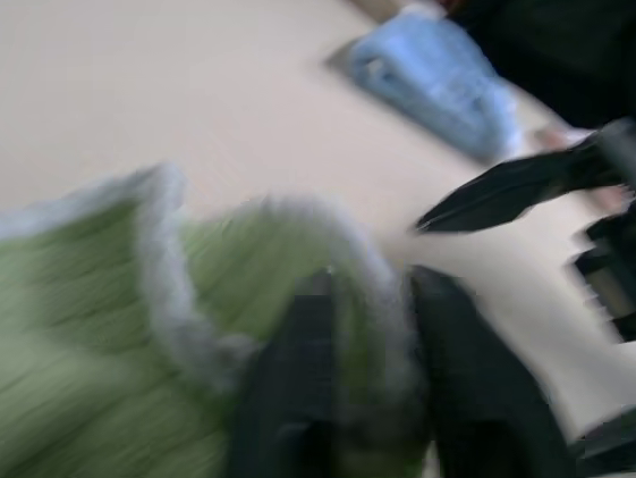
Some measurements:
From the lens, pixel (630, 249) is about 14.7 cm away.
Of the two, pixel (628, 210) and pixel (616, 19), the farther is pixel (616, 19).
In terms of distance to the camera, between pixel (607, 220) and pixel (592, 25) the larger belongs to pixel (592, 25).
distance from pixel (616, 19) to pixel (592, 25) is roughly 4.1 cm
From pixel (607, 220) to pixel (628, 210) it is 0.7 cm.
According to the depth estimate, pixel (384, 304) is 8.6 cm from the camera.
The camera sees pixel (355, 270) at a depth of 9.6 cm.
